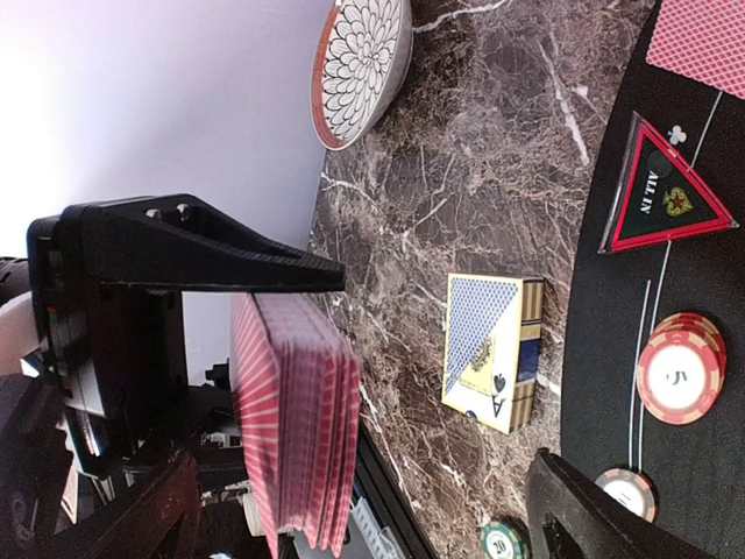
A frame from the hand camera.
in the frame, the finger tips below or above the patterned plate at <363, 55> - below
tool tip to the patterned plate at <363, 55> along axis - 15.3 in
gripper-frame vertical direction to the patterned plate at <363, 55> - up
